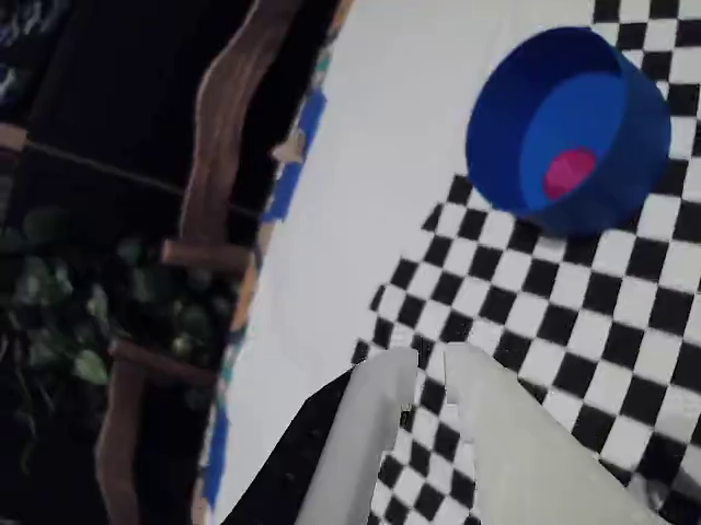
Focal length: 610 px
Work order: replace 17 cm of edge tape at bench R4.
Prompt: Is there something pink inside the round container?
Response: Yes, there is.

Prompt: How far into the scene is point (80, 343), counting from the camera in meters? Just the number.
Response: 0.863

Prompt: How far is point (569, 392) from me, looking through this camera in meters? Just the number.
Response: 0.255

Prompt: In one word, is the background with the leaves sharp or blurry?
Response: Blurry

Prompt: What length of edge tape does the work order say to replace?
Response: The work order says to replace 17 cm of edge tape.

Prompt: Work out how far the point at (362, 197) is from the camera's viewpoint. Use meters. Just the number.
Response: 0.445

Prompt: Out of point (441, 77) and point (171, 186), which is closer in?
Response: point (441, 77)

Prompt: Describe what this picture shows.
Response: A gripper reaches over a white surface with a black-and-white checkered area, where a blue round container holds something pink, with leafy plants and wooden pieces in the dark background.

